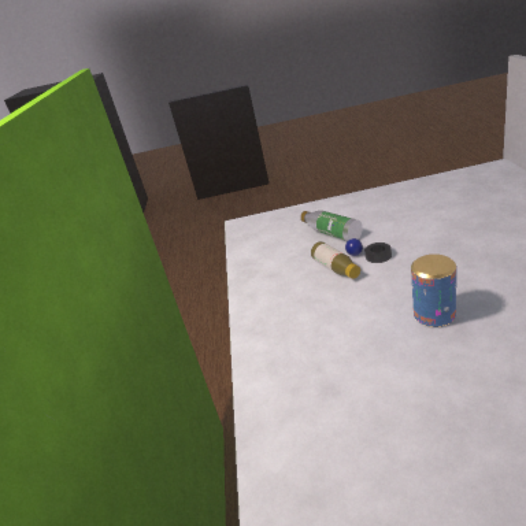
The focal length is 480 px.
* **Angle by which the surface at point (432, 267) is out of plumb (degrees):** 89
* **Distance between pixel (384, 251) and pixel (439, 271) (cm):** 26.3
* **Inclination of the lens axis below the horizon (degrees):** 30
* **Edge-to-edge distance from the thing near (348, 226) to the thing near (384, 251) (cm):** 5.8
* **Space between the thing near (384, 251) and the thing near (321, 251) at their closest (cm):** 4.5
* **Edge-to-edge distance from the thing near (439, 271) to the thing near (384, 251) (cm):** 17.3
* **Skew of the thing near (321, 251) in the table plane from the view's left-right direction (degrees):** 61
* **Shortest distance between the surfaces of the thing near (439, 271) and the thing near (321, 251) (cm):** 15.2
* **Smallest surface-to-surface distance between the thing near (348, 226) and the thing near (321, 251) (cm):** 5.5
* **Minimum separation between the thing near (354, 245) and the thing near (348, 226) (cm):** 2.3
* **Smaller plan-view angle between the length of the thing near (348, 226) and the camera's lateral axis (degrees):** 49
